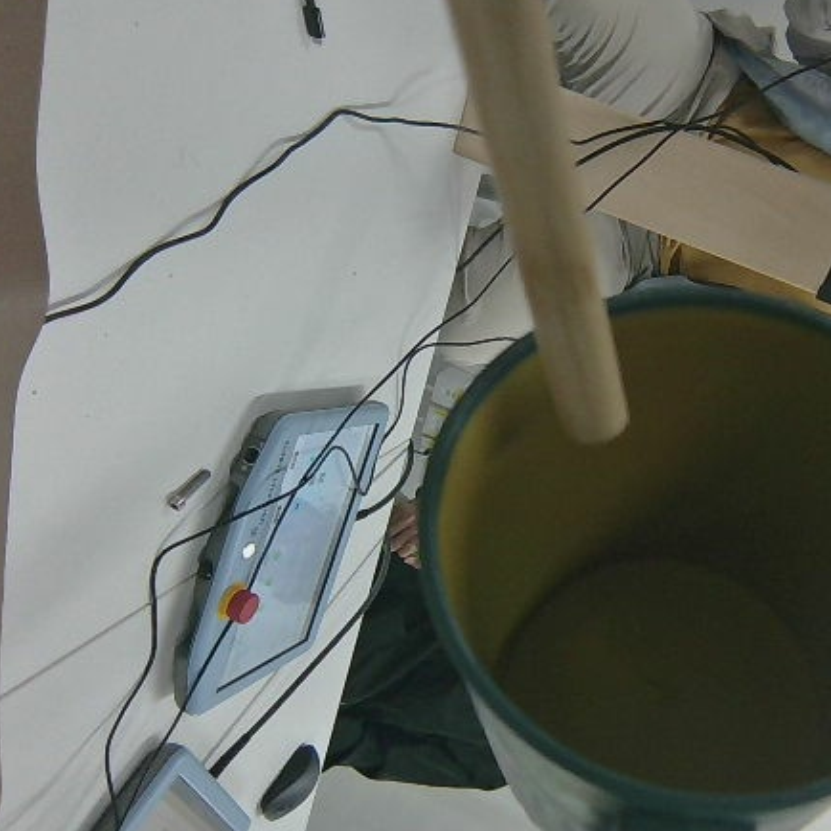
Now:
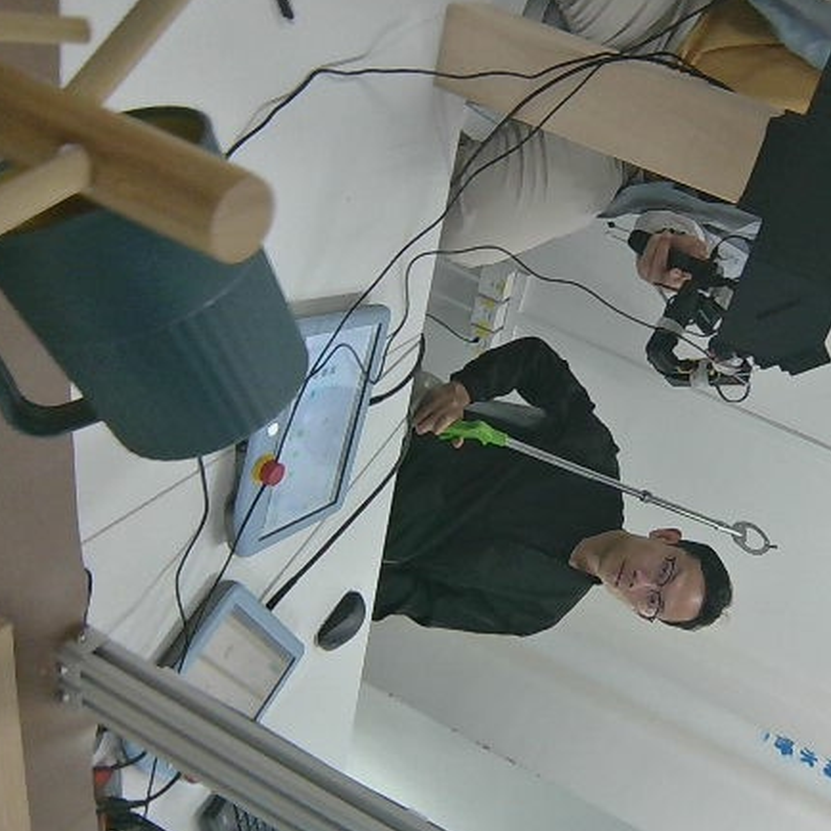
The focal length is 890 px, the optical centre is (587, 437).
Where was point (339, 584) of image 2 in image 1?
[294, 738]
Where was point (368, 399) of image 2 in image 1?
[355, 512]
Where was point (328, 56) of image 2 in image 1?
[351, 97]
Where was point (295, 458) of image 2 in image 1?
[270, 586]
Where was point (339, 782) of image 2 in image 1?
out of view
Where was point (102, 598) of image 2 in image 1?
[11, 780]
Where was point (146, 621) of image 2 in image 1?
[62, 802]
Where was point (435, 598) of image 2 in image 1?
[388, 746]
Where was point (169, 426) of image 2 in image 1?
moved
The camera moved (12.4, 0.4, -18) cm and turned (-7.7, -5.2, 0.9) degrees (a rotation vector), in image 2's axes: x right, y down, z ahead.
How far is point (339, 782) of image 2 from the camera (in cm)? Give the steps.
In image 1: out of view, so can't triangulate
Depth ~ 65.5 cm
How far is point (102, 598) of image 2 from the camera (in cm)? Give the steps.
In image 1: (11, 780)
Lens distortion: small
With the camera's turn undone = (11, 780) rotated by (7.7, 5.2, -0.9) degrees = (144, 643)
Parallax in y = 643 - 598 = 45 px
Pixels from centre = 643 - 437 = 206 px
Depth = (focal length * move down - pixels from centre * move ahead) / parallax = (890 * 0.4 - 206 * (-18)) / 45 = (356 - (-3708)) / 45 = 4064 / 45 = 90.3 cm
